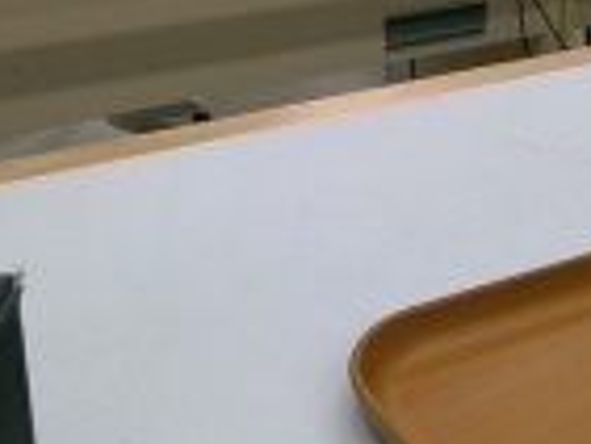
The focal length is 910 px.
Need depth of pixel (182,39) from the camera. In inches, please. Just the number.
58.1
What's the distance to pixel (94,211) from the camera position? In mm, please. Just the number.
399
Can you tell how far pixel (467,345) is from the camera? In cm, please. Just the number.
27.3
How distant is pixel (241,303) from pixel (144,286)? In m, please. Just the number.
0.040
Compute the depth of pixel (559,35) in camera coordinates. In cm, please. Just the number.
170.8
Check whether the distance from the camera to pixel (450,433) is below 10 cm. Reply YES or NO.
NO
